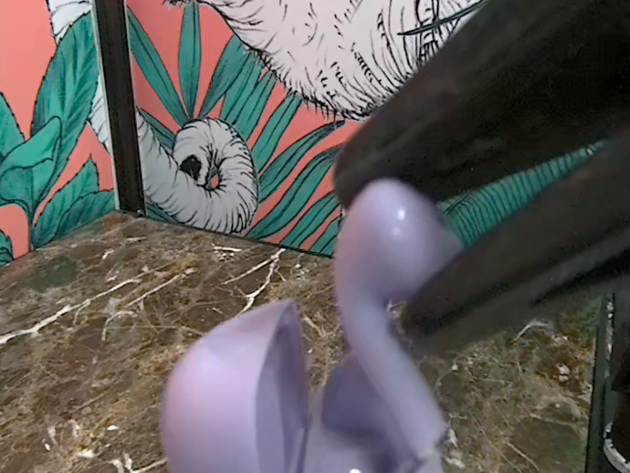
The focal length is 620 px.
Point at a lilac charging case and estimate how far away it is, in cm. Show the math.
Pixel: (321, 471)
Edge pixels: (163, 436), (438, 445)
Size in the image = √((438 − 163)² + (445 − 436)²) = 275 px
Actual size ≈ 3.5 cm
Distance from the camera = focal length × actual size ÷ size in the image = 620 × 3.5 ÷ 275 = 7.9 cm
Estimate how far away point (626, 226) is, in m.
0.063
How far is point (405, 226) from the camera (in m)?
0.075
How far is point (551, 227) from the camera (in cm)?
6.5
